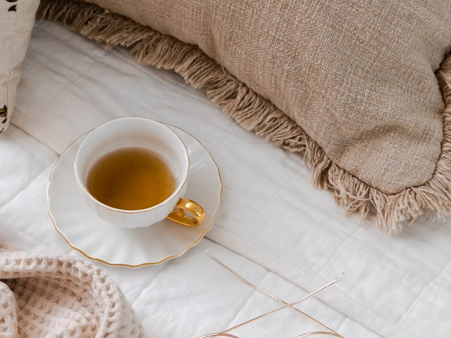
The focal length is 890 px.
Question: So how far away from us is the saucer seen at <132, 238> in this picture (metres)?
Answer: 0.714 metres

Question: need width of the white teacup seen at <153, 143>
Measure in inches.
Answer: 3.6 inches

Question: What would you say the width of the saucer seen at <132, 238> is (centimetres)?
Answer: 13.7 centimetres

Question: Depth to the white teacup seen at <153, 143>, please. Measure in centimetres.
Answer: 72.8 centimetres

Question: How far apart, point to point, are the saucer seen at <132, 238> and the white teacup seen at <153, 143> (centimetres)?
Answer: 8.0 centimetres

